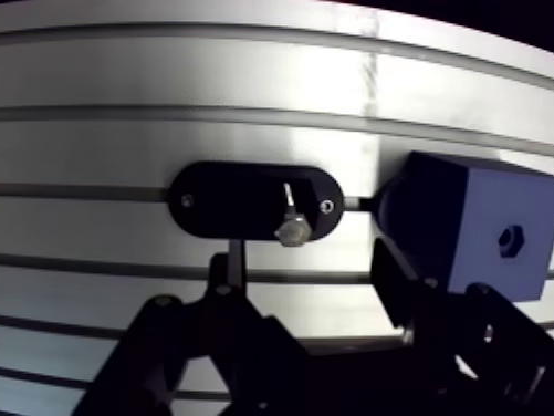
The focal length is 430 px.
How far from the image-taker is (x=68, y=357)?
269 mm

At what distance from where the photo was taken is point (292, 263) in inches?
10.63

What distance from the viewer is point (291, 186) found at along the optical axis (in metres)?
0.245

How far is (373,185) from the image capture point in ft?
0.863

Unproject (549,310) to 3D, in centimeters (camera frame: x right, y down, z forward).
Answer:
(24.1, 8.8, 31.0)

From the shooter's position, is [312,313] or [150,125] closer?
[150,125]

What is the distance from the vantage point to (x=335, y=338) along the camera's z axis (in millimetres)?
288

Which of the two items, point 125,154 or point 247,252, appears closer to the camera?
point 125,154

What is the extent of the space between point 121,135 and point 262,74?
9.1 centimetres

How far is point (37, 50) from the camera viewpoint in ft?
0.714

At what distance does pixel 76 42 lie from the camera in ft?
0.724

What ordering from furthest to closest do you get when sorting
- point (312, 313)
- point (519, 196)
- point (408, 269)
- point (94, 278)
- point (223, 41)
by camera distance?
point (312, 313) > point (94, 278) > point (223, 41) > point (519, 196) > point (408, 269)

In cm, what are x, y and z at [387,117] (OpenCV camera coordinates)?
(6.9, -5.6, 25.4)

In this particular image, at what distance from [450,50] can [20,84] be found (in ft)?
0.904

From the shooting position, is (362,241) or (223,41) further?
(362,241)

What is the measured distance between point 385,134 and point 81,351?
0.837 feet

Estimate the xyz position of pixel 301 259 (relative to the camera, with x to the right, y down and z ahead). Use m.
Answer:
(0.016, 0.033, 0.270)

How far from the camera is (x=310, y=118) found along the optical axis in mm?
257

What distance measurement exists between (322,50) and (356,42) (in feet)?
0.081

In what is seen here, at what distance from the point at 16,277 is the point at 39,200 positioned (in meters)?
0.061

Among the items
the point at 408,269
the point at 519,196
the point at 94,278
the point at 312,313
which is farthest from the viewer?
the point at 312,313

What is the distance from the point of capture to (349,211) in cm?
26.8

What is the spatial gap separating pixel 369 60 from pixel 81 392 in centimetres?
31.1
